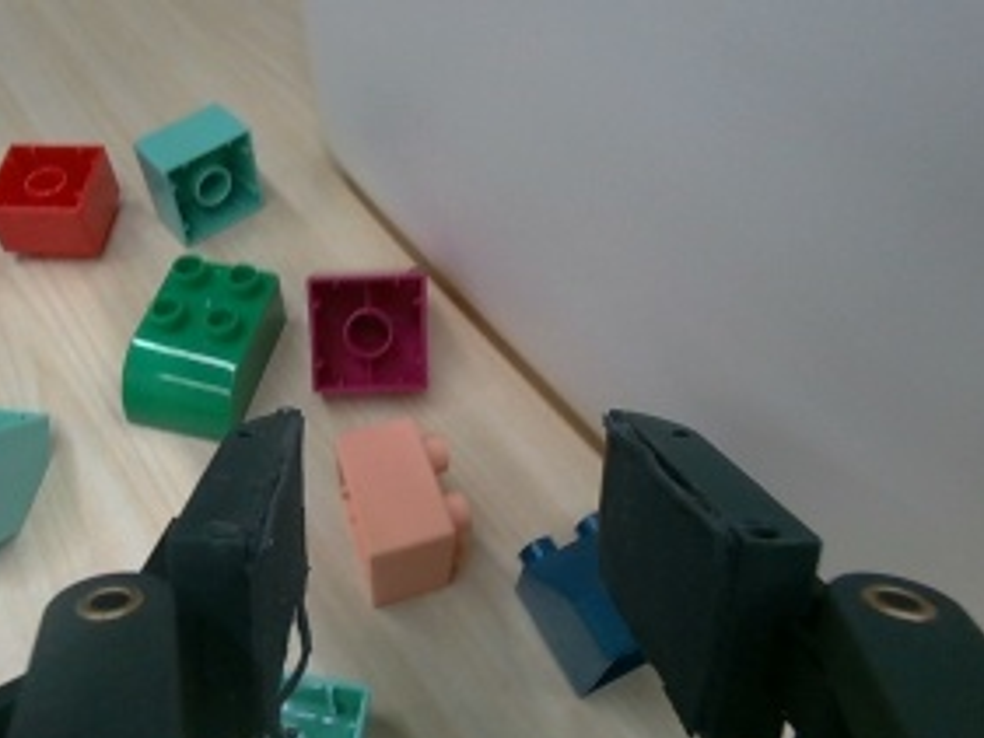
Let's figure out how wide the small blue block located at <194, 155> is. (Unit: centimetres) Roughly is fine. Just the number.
3

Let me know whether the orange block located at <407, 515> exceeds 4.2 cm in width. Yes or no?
No.

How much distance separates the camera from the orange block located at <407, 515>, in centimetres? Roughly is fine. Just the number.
16

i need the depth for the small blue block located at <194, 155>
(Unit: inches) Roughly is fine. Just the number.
9

